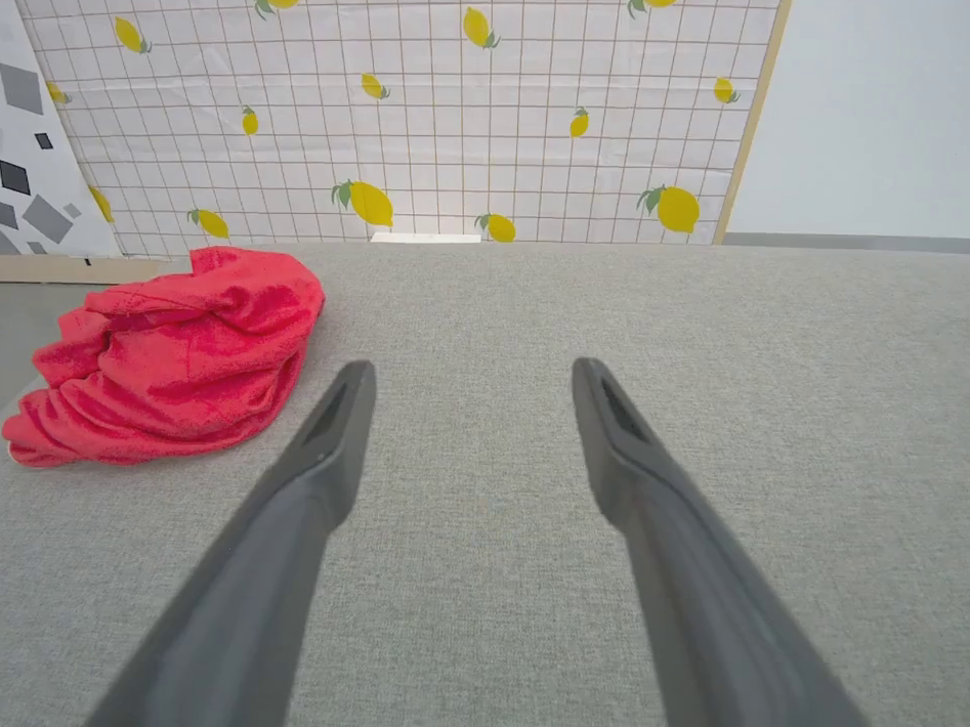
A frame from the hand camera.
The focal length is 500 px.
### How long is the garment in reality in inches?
Looks like 7.6 in.

